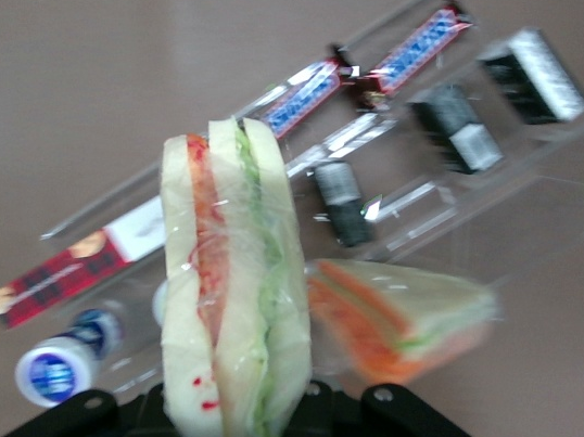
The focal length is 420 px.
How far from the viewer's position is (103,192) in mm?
479

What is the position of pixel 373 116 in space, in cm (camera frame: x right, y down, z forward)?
(8.9, -11.1, 45.6)

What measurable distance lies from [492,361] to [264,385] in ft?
1.633

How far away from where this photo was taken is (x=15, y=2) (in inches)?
17.46

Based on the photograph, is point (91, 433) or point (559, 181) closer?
point (91, 433)

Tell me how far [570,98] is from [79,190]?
0.492m

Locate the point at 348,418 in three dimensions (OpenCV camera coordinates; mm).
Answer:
(13, 46, 98)

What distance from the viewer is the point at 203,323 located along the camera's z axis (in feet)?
0.328

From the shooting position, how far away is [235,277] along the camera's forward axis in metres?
0.107

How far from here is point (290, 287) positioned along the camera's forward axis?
0.365 ft

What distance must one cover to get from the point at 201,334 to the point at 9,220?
502mm

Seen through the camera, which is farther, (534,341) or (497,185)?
(534,341)

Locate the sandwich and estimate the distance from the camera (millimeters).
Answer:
(231,274), 107 millimeters

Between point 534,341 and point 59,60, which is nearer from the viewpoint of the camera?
point 59,60

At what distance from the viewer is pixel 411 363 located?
9.81 inches

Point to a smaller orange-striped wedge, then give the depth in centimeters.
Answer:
[400, 312], 25.0 centimeters

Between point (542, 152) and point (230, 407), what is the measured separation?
484 mm

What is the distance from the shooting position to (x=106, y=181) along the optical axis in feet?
1.564

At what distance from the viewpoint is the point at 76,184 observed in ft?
1.568
